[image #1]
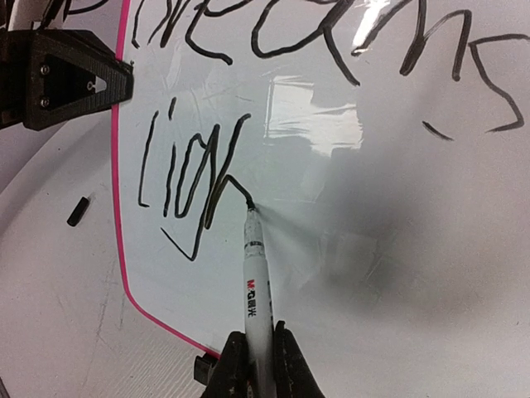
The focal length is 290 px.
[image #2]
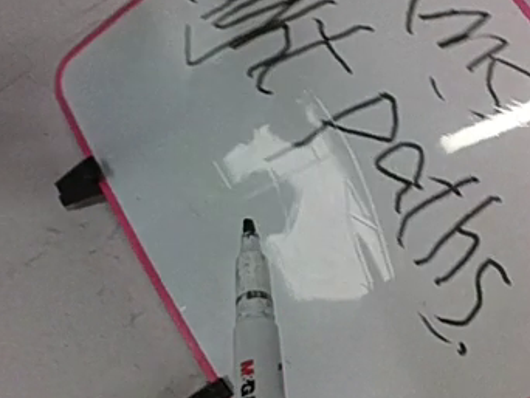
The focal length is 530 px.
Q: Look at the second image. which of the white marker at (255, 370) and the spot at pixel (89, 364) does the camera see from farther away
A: The spot at pixel (89, 364) is the farther one.
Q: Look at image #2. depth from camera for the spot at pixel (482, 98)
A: Somewhere near 27.5 centimetres.
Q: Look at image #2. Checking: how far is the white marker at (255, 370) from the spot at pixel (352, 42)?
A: 23.6 centimetres or so.
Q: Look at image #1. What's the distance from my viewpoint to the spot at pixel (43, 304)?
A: 26.7 centimetres.
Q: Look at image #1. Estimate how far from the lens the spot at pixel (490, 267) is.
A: I'd estimate 10.1 centimetres.
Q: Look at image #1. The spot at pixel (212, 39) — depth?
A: Around 11.6 centimetres.
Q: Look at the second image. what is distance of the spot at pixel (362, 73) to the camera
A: Somewhere near 29.4 centimetres.
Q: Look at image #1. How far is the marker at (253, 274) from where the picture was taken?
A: Its depth is about 10.0 centimetres.
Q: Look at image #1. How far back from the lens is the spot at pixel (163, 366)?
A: It's roughly 22.8 centimetres from the lens.
